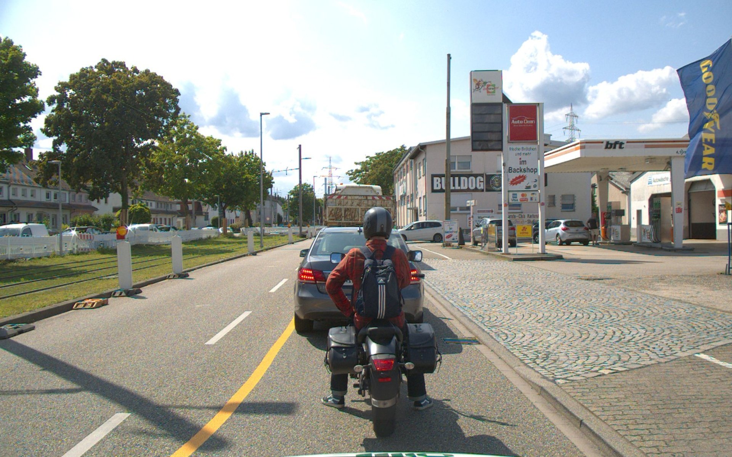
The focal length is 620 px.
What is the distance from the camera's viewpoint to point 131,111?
39.7 metres

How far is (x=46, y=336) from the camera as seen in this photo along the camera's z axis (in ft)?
29.9

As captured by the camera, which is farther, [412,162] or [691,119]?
[412,162]

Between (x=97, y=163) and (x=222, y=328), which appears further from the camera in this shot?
(x=97, y=163)

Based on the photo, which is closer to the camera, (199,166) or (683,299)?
(683,299)

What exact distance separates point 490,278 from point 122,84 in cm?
3097

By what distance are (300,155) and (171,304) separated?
58.3 metres

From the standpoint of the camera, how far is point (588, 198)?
197 ft

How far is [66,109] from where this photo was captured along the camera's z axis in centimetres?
4088

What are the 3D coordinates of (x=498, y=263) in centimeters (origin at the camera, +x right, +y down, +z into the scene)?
(444, 130, 2160)

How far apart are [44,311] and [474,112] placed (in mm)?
18786

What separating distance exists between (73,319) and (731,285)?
13.5m

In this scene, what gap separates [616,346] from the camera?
745cm

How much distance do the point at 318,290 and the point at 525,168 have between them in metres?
19.4

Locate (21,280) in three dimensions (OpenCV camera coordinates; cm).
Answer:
(-1086, 163, 1908)

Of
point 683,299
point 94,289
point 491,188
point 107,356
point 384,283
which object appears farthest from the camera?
point 491,188

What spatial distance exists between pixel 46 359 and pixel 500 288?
9.50 metres

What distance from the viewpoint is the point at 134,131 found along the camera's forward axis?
1511 inches

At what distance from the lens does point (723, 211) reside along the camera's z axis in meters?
37.7

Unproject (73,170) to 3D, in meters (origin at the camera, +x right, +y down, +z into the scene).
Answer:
(-18.66, -3.28, 38.49)

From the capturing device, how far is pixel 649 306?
407 inches

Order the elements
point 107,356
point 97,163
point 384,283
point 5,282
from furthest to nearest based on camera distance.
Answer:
point 97,163 → point 5,282 → point 107,356 → point 384,283

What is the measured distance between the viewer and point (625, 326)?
850 cm
